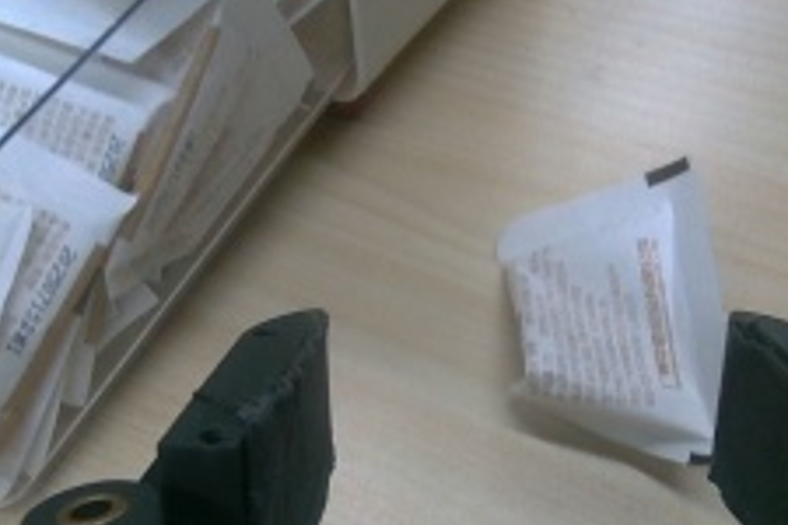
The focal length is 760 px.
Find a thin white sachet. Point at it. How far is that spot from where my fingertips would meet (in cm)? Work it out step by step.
Where the fingertips would meet: at (513, 370), depth ≈ 11.2 cm
Thin white sachet: at (607, 253), depth ≈ 16.8 cm
Forward = object depth - fingertip depth = 16.8 - 11.2 = 5.6 cm
Right of the fingertips ≈ 2.5 cm
Down from the fingertips ≈ -2.2 cm
Distance = √(forward² + right² + down²) = √(5.6² + 2.5² + (-2.2)²) = 6.5 cm
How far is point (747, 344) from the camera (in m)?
0.093
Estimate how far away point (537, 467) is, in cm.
15.3
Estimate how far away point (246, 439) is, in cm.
7.0
